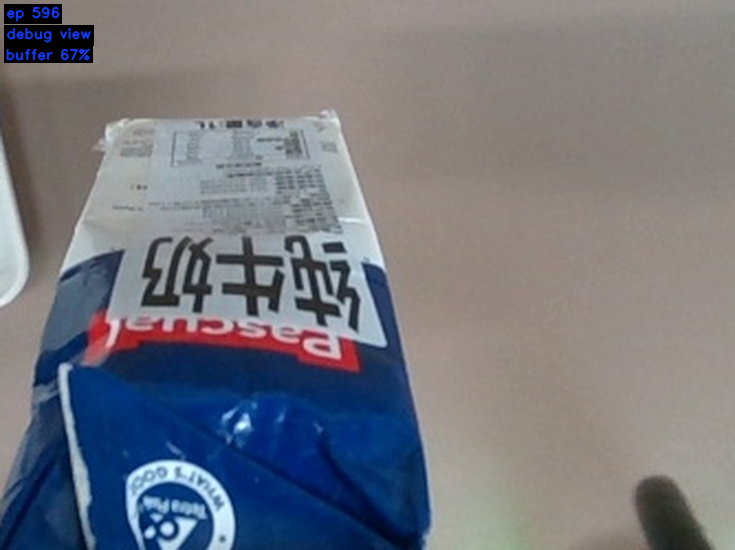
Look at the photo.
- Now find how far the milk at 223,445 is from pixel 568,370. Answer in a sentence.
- Pixel 568,370 and the milk at 223,445 are 0.453m apart.
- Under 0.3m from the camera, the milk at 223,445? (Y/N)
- Y
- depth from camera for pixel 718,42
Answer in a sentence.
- Pixel 718,42 has a depth from the camera of 0.443m.
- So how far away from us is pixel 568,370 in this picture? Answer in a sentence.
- The camera is separated from pixel 568,370 by 0.545m.
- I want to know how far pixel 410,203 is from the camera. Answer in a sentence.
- Along the camera's viewing axis, pixel 410,203 is 0.470m out.
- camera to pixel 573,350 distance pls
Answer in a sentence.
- The camera depth at pixel 573,350 is 0.536m.
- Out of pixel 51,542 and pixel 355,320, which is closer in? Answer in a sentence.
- Between pixel 355,320 and pixel 51,542, the nearer to the camera turns out to be pixel 51,542.
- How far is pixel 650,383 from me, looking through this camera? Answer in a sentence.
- From the viewpoint of this photo, pixel 650,383 is 0.559m away.
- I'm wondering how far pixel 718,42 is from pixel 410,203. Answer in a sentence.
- The distance of pixel 410,203 from pixel 718,42 is about 0.173m.
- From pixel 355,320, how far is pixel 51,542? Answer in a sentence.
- As the crow flies, pixel 355,320 to pixel 51,542 is 0.066m.
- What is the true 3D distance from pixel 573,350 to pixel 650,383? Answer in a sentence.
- Pixel 650,383 lies at a distance from pixel 573,350 of about 0.062m.
